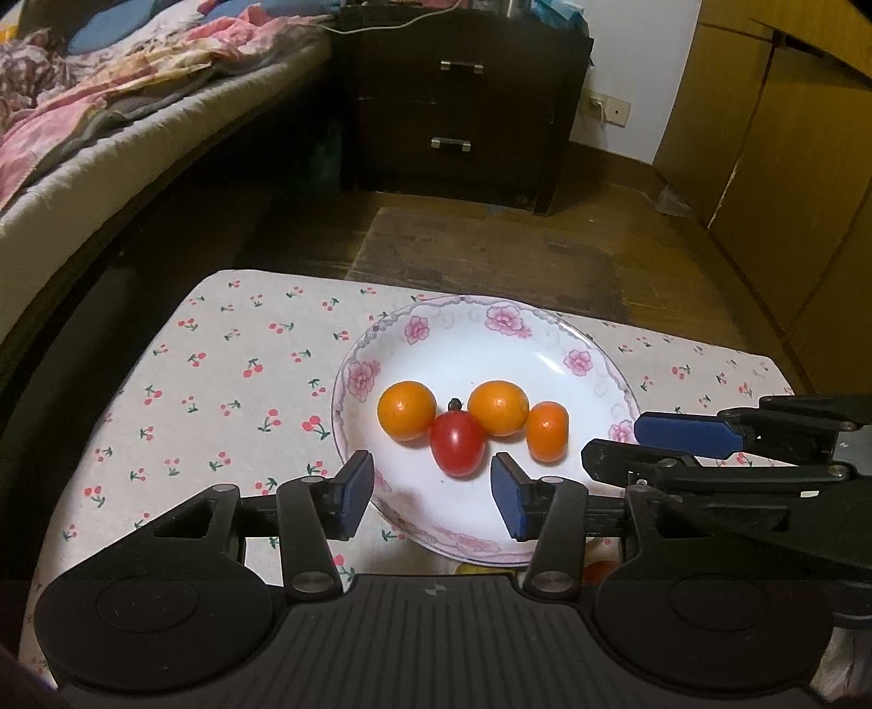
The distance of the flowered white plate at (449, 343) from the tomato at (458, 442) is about 9.0 centimeters.
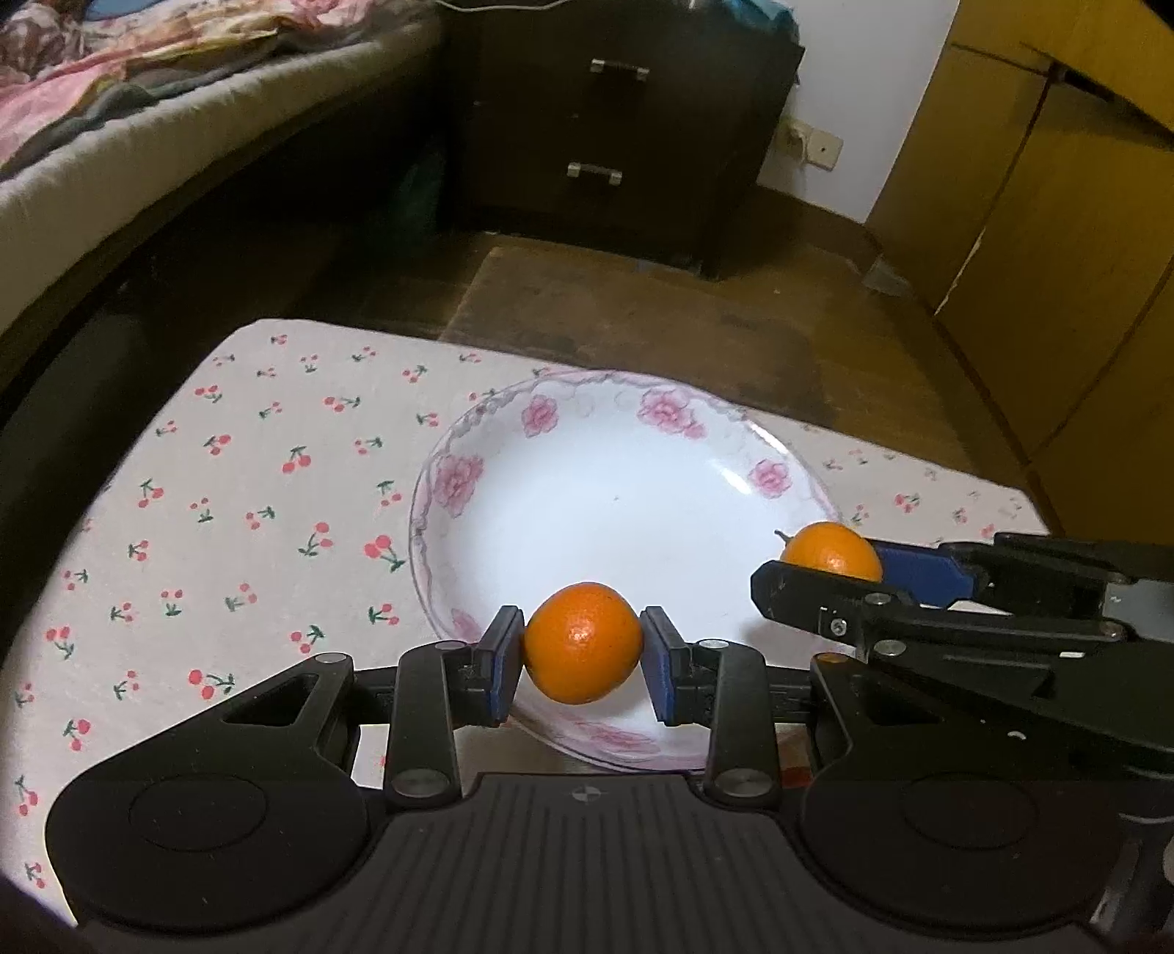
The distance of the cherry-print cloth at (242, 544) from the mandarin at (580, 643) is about 15.7 centimeters.
